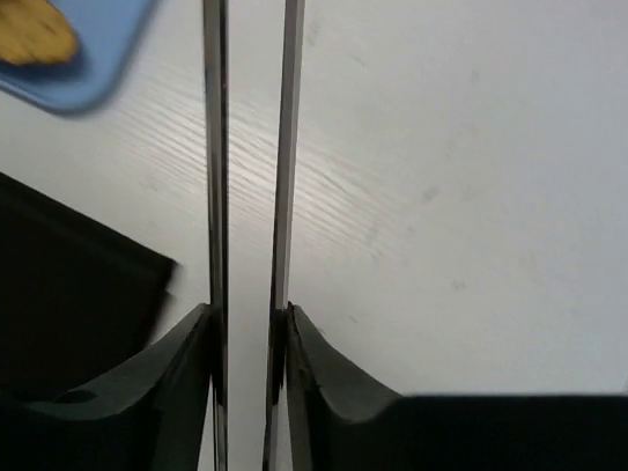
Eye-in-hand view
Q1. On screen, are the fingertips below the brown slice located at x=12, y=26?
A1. Yes.

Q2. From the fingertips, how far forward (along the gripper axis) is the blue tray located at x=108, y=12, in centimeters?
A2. Roughly 22.6 cm ahead of the tips.

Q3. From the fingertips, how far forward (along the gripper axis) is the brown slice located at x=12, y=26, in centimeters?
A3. Roughly 19.4 cm ahead of the tips.

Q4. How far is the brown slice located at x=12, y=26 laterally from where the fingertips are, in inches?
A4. Maybe 5.8 in left.

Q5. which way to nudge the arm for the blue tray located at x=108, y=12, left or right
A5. Left, I think.

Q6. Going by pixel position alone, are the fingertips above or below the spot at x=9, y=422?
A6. The fingertips appear above the spot at x=9, y=422 in the 2D image.

